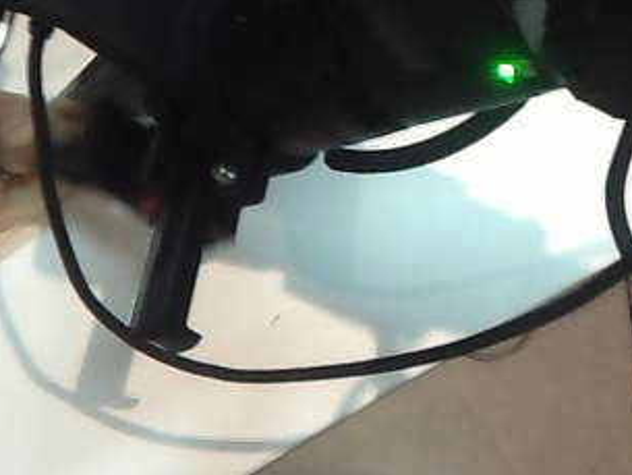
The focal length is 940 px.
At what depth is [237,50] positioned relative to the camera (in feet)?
0.844

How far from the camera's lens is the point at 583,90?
8.50 inches

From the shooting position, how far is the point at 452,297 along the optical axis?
37.0cm

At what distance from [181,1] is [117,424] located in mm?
162

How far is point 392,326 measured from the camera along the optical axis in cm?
36.4

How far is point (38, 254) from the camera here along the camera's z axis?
0.359 m

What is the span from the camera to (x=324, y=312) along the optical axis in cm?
36.3

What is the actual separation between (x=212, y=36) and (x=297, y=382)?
0.479 feet

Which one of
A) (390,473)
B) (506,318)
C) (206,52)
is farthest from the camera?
(390,473)

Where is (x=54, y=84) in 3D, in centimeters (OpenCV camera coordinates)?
(-10.8, -6.3, 38.3)

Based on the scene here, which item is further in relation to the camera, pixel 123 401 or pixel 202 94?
pixel 123 401

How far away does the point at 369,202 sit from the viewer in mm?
379

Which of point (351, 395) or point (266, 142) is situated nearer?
point (266, 142)

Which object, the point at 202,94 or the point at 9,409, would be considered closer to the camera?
the point at 202,94

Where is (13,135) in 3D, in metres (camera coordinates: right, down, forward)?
(-0.113, -0.038, 0.345)

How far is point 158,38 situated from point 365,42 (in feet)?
0.195

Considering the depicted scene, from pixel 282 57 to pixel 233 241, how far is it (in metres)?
0.131

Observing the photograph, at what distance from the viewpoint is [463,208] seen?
1.256ft

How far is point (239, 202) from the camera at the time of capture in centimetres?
28.5

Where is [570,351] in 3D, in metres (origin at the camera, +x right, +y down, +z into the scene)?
(0.304, 0.136, 1.144)

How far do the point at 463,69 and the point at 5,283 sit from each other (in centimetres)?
21.0

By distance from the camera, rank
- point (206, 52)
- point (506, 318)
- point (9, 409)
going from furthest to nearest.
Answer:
point (506, 318) → point (9, 409) → point (206, 52)
